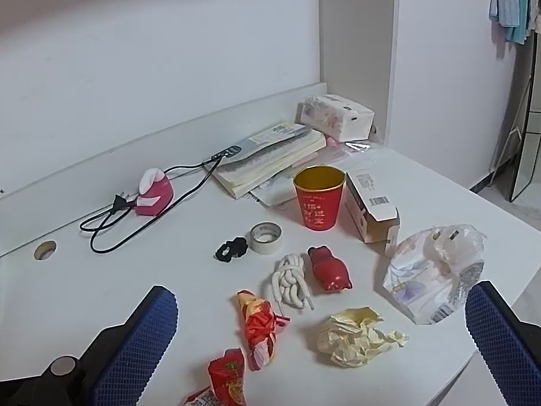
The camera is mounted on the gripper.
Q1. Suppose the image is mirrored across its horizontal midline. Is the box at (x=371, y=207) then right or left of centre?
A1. right

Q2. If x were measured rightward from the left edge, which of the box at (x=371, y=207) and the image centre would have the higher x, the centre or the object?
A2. the object

